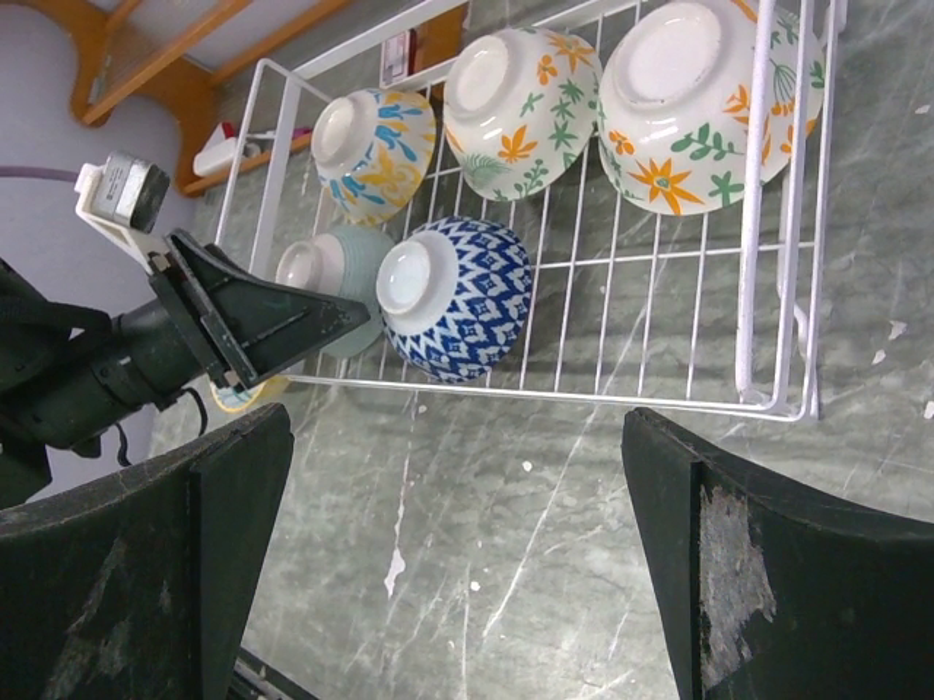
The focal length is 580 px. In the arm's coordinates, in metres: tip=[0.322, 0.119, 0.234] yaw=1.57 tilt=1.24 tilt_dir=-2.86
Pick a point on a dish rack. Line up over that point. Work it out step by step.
Dish rack: pixel (745, 371)
Spot straight below the gripper: (729, 457)
Error right in the picture ≈ 0.047 m
Error up in the picture ≈ 0.020 m
Picture right, in the arm's axes = (cos(yaw), sin(yaw)) = (cos(1.57), sin(1.57)) = (0.001, 1.000)
Picture up, in the arm's axes = (-sin(yaw), cos(yaw)) = (-1.000, 0.001)
Move = error right × picture right + error up × picture up = 0.047 × (0.001, 1.000) + 0.020 × (-1.000, 0.001) = (-0.020, 0.047) m
Goal = tip + move = (0.322, 0.119) + (-0.020, 0.047) = (0.302, 0.166) m
Distance to move = √((-0.020)² + 0.047²) = 0.051 m
Lined up before moving (within 0.02 m)? 0.051 ≥ 0.02, so no
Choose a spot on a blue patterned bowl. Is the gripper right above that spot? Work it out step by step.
Blue patterned bowl: pixel (374, 134)
Spot straight below the gripper: (729, 457)
Error right in the picture ≈ -0.204 m
Error up in the picture ≈ 0.243 m
Picture right, in the arm's axes = (cos(yaw), sin(yaw)) = (cos(1.57), sin(1.57)) = (0.001, 1.000)
Picture up, in the arm's axes = (-sin(yaw), cos(yaw)) = (-1.000, 0.001)
Move = error right × picture right + error up × picture up = -0.204 × (0.001, 1.000) + 0.243 × (-1.000, 0.001) = (-0.243, -0.204) m
Goal = tip + move = (0.322, 0.119) + (-0.243, -0.204) = (0.079, -0.085) m
Distance to move = √((-0.243)² + (-0.204)²) = 0.317 m
Lined up (within 0.02 m)? 0.317 ≥ 0.02, so no
